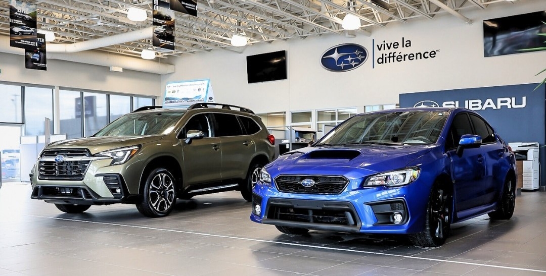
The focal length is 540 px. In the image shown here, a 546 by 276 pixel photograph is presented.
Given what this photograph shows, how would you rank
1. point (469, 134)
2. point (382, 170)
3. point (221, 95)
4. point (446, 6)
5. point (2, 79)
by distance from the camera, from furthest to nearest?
point (221, 95) > point (2, 79) > point (446, 6) > point (469, 134) > point (382, 170)

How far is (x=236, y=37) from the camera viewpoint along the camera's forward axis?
19.5 meters

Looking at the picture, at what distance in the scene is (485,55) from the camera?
63.4ft

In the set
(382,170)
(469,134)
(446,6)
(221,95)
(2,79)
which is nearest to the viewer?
(382,170)

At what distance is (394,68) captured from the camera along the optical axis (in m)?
21.6

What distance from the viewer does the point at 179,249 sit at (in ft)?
17.5

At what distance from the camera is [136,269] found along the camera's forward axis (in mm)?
4398

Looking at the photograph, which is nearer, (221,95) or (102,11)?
(102,11)

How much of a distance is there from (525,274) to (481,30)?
17033 mm

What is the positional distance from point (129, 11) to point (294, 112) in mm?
11437

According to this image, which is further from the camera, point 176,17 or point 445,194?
point 176,17

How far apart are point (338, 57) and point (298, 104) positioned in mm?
2814

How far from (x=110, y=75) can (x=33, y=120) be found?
4375mm

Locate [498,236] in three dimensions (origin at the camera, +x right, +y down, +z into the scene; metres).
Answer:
(2.49, 1.09, 5.99)

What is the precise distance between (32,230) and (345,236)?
3898 mm

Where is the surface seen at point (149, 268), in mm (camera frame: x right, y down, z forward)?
(-1003, 1066, 4426)

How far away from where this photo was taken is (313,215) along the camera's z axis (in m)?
5.04

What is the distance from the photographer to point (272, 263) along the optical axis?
4629 millimetres

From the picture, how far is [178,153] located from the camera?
803cm

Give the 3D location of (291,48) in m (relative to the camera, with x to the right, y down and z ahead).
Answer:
(0.84, -4.06, 24.69)

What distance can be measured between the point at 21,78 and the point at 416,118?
21.4 metres

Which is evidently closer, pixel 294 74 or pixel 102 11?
pixel 102 11

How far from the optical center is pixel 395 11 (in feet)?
70.6
